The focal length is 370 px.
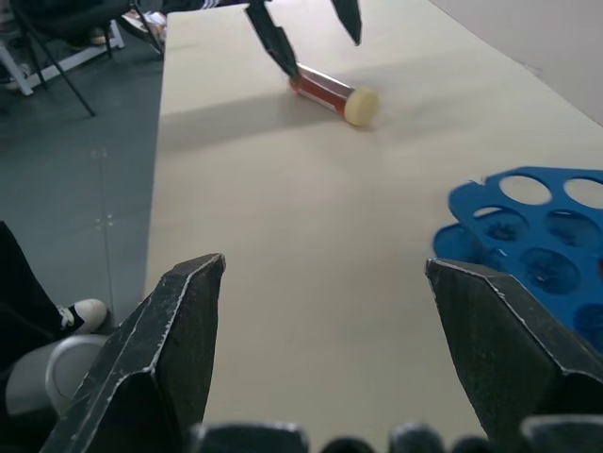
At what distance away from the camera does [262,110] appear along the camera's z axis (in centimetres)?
36.8

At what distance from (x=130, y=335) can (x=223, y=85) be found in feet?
1.285

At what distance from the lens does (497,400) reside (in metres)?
0.070

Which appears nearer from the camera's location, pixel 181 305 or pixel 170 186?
pixel 181 305

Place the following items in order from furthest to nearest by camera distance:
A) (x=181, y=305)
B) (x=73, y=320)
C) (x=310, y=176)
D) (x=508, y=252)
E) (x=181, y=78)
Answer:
(x=73, y=320)
(x=181, y=78)
(x=310, y=176)
(x=508, y=252)
(x=181, y=305)

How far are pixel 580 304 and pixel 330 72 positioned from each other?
0.330m

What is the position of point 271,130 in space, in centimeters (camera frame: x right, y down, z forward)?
(-2.4, -8.7, 34.4)

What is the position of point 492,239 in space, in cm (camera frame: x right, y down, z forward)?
(10.0, 0.7, 19.2)

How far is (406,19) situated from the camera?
49.1cm

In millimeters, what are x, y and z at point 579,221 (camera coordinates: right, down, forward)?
(149, -2, 196)

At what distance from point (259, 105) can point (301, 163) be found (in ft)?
0.344

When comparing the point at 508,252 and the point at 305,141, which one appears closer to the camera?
the point at 508,252

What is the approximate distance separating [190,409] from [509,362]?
0.058 metres

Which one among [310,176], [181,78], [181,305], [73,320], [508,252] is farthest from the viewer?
[73,320]

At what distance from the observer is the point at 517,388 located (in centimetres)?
6.4

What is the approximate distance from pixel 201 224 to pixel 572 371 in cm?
24.6

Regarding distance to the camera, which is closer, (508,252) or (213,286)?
(213,286)

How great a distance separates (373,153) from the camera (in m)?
0.311

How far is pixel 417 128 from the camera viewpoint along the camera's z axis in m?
0.329

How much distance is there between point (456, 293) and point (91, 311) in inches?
42.35

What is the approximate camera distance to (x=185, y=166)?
0.319 meters

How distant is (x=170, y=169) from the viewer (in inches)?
12.53

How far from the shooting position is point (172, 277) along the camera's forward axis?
75mm
